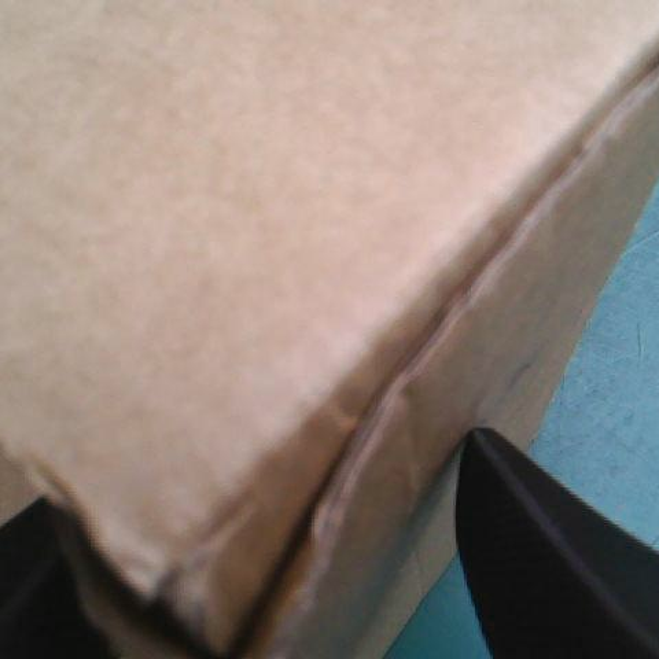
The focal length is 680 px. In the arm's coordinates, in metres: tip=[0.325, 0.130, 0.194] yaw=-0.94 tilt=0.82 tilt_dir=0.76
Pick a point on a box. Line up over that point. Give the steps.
Box: at (243, 275)
Going straight down, the gripper lands at: (302, 476)
Gap right in the picture ≈ -0.001 m
Gap up in the picture ≈ 0.012 m
Picture right, in the arm's axes = (cos(yaw), sin(yaw)) = (cos(-0.94), sin(-0.94)) = (0.590, -0.808)
Picture up, in the arm's axes = (-sin(yaw), cos(yaw)) = (0.808, 0.590)
Move = gap right × picture right + gap up × picture up = -0.001 × (0.590, -0.808) + 0.012 × (0.808, 0.590) = (0.009, 0.008) m
Goal = tip + move = (0.325, 0.130) + (0.009, 0.008) = (0.334, 0.138) m
Distance to move = √(0.009² + 0.008²) = 0.012 m
Lined up to begin with (within 0.02 m)? 0.012 < 0.02, so yes
